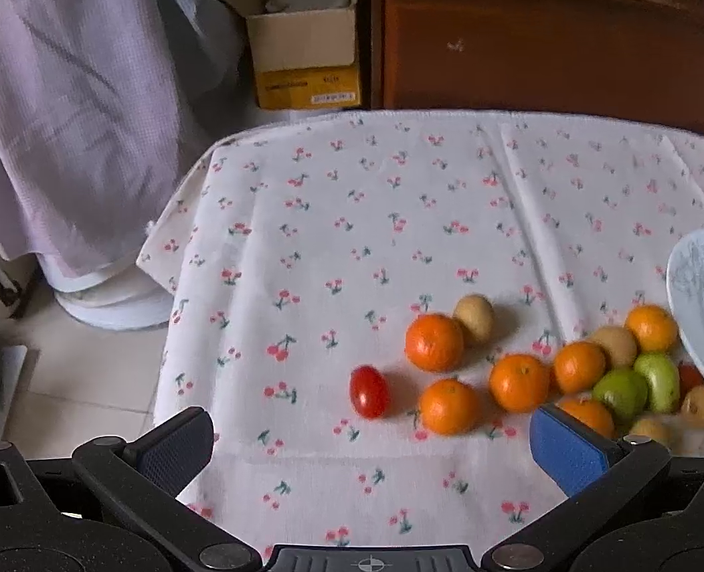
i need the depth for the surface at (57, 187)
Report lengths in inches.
20.0in
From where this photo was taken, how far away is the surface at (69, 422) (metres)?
0.607m
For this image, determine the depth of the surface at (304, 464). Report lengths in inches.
9.4in
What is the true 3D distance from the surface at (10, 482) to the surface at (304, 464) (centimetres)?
17.9cm
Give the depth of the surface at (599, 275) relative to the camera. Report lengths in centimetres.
31.9cm
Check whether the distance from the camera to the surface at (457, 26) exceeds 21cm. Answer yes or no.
Yes
